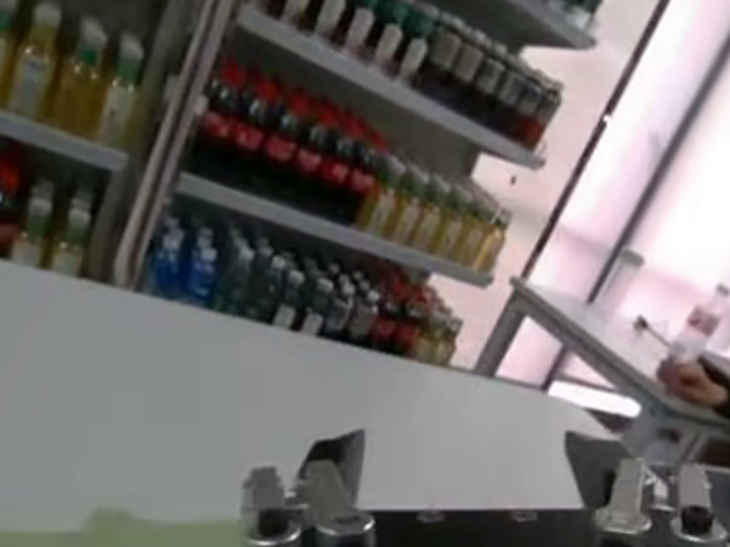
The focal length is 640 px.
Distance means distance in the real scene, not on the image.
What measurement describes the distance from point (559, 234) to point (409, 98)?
129.8 cm

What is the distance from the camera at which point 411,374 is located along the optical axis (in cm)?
72.5

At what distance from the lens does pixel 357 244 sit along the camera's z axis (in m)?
1.571

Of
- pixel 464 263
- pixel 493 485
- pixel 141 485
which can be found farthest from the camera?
pixel 464 263

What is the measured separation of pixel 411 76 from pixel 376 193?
288mm

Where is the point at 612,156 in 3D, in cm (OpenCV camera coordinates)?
(100.3, -47.3, 251.1)

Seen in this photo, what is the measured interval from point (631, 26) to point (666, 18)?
302 mm

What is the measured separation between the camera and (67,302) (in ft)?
1.815

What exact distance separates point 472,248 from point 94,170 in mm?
936

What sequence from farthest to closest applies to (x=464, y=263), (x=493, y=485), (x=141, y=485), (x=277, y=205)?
(x=464, y=263) > (x=277, y=205) > (x=493, y=485) > (x=141, y=485)

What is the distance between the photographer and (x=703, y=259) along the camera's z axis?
2.907 meters

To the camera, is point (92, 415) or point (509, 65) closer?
point (92, 415)

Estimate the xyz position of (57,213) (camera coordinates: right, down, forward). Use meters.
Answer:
(-0.630, -0.123, 1.390)

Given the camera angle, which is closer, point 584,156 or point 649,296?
point 584,156

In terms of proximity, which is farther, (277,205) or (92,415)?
(277,205)

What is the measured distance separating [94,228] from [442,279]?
1.255m

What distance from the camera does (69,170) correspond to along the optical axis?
149.1cm

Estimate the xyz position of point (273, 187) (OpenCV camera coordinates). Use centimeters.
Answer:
(-20.4, -19.4, 149.6)

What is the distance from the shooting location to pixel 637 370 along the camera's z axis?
121.6 centimetres

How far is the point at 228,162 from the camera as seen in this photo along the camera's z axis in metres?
1.434

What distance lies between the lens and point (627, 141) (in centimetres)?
250.7

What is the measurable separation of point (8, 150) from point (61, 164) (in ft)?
0.364

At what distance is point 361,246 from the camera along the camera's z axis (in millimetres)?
1577
